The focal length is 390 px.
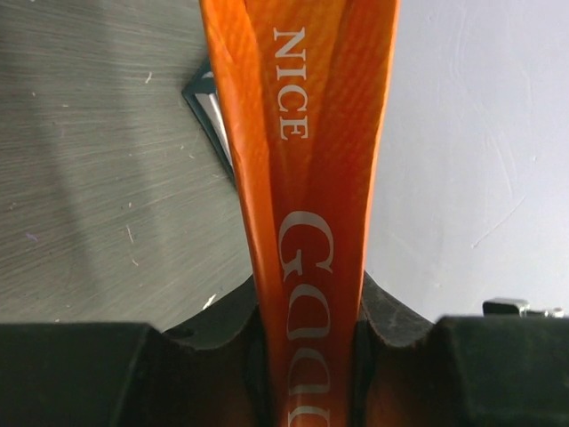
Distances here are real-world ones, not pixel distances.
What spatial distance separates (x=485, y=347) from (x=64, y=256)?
0.999ft

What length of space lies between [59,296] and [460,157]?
1.829ft

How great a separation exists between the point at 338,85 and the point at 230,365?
4.9 centimetres

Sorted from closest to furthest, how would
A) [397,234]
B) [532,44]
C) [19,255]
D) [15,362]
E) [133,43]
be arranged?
[15,362], [19,255], [133,43], [532,44], [397,234]

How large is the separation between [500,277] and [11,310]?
25.71 inches

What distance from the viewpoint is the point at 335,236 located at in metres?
0.072

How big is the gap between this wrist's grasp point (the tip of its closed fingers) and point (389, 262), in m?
0.573

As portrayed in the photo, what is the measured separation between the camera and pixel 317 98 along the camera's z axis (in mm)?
65

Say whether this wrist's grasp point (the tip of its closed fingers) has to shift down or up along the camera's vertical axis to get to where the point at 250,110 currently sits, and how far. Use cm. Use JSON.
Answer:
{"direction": "up", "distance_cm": 3.6}

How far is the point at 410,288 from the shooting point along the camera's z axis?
688mm

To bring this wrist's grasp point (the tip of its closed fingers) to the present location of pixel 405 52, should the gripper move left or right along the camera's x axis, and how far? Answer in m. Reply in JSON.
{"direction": "right", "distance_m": 0.177}

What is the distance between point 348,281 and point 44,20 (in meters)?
0.285

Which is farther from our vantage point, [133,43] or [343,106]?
[133,43]

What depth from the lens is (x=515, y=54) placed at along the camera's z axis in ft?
1.718

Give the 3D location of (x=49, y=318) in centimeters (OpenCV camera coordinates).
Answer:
(-16.0, 7.2, 27.4)

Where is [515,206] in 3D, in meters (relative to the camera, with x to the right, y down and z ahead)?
(0.369, -0.011, 0.582)

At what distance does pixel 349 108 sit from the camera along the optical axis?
0.064 meters

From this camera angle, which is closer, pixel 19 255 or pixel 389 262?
pixel 19 255

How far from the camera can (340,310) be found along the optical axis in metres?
0.078

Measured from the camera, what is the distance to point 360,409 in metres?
0.077

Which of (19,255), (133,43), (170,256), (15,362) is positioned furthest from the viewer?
(170,256)

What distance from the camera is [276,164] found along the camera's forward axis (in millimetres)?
70

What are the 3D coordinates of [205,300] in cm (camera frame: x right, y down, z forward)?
(-8.8, 9.9, 44.4)

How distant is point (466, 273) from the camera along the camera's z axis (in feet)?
2.105

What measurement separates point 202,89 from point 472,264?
51.8 centimetres

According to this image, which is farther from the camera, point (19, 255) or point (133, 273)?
point (133, 273)

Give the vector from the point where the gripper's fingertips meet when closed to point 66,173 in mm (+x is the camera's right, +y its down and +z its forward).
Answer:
(-162, -47, 131)
